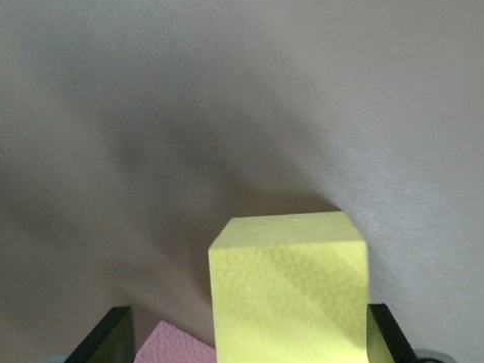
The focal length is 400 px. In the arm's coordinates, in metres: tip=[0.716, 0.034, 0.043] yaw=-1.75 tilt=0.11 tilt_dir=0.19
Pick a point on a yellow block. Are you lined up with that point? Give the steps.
Yellow block: at (290, 274)
Where the gripper would land: (251, 310)
Offset right in the picture ≈ 0.016 m
Offset up in the picture ≈ 0.019 m
Picture right, in the arm's axes = (cos(yaw), sin(yaw)) = (cos(-1.75), sin(-1.75)) = (-0.178, -0.984)
Picture up, in the arm's axes = (-sin(yaw), cos(yaw)) = (0.984, -0.178)
Move = offset right × picture right + offset up × picture up = 0.016 × (-0.178, -0.984) + 0.019 × (0.984, -0.178) = (0.016, -0.019) m
Target = tip + move = (0.716, 0.034) + (0.016, -0.019) = (0.732, 0.015) m
Distance to move = √(0.016² + (-0.019)²) = 0.025 m
Lined up (within 0.02 m)? 0.025 ≥ 0.02, so no
